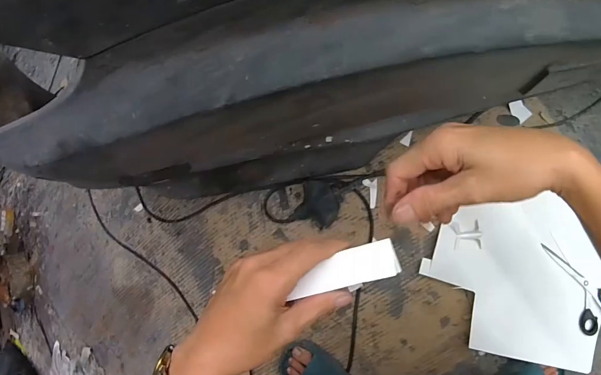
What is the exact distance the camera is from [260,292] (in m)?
0.229

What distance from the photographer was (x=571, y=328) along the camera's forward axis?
49.2cm

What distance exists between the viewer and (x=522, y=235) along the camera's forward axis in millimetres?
553

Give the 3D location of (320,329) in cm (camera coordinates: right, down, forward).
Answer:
(3.0, 26.8, 65.4)

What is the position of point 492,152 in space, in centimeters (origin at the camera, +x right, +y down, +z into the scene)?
(11.8, -2.5, 20.4)

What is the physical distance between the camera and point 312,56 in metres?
0.261

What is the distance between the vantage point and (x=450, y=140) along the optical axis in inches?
8.65

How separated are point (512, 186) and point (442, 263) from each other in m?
0.420

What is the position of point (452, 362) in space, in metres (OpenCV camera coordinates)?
(0.269, 0.324, 0.569)

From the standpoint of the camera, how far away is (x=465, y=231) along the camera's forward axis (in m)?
0.582

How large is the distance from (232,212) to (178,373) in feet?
1.717

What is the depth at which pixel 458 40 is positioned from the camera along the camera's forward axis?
24.0cm

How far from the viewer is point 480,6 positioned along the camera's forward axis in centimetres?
22.4

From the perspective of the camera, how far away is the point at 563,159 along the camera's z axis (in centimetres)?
18.3
